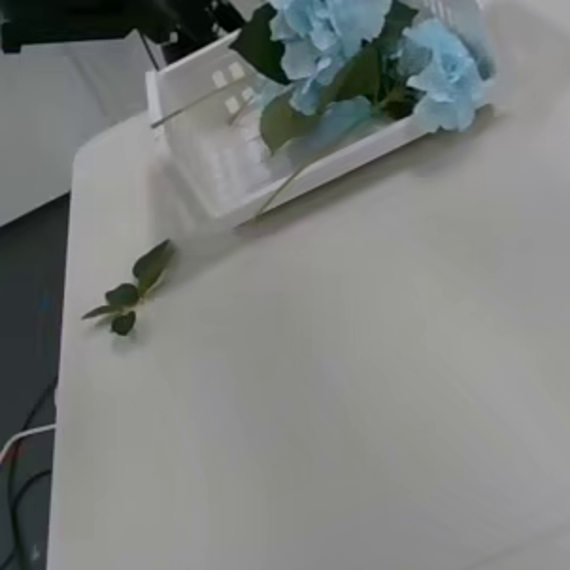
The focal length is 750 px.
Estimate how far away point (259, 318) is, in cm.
69.6
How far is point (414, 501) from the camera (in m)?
0.490
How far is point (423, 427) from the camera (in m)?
0.529
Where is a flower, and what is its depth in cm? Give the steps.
Pixel: (452, 89)
Opposite edges: (412, 86), (477, 65)
Apparent span = √((477 − 412)² + (86 − 65)²) = 68 px
Real span ≈ 6.5 cm
Distance from the camera = focal length × real span / apparent span = 750 × 6.5 / 68 = 71.7 cm
